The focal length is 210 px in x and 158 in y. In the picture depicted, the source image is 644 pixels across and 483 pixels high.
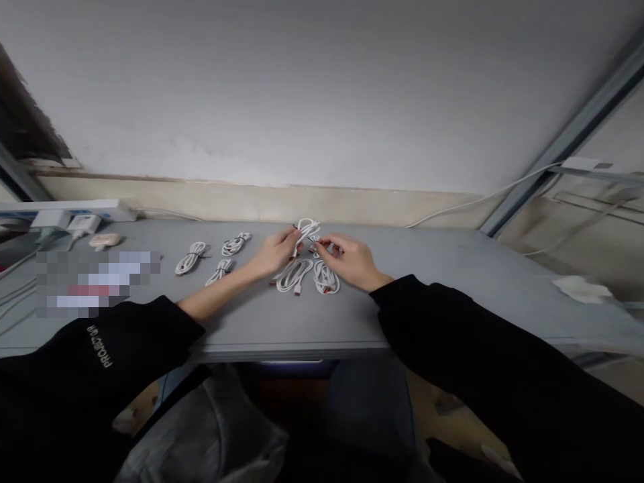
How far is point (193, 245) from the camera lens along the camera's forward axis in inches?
15.37

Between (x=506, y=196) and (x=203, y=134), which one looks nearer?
(x=203, y=134)

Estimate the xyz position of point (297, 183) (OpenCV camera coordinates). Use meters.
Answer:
(-0.059, -0.182, 0.498)

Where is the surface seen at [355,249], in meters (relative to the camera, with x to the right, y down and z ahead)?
(0.045, 0.014, 0.296)

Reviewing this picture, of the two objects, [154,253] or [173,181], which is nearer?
[154,253]

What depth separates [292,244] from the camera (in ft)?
0.987

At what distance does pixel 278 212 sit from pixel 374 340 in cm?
42.0

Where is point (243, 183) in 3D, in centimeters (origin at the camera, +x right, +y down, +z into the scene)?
(-18.4, -18.0, 48.5)

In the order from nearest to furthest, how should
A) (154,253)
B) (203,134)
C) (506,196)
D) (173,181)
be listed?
(154,253)
(203,134)
(173,181)
(506,196)

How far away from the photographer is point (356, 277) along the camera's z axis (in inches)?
11.97

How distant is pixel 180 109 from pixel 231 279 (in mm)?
451

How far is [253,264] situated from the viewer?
259 mm

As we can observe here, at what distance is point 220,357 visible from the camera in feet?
0.784

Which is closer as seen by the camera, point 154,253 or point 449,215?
point 154,253

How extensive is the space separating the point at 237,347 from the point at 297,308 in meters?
0.094

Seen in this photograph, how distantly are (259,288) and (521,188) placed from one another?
67.3 cm

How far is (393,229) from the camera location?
628 mm

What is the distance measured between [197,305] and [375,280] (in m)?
0.225

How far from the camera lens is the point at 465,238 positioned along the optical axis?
2.011ft

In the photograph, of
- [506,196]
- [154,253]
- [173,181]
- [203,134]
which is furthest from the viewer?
[506,196]

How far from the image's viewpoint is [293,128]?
435mm

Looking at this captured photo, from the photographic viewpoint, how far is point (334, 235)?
31.9 centimetres

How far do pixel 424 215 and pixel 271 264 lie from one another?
1.633ft
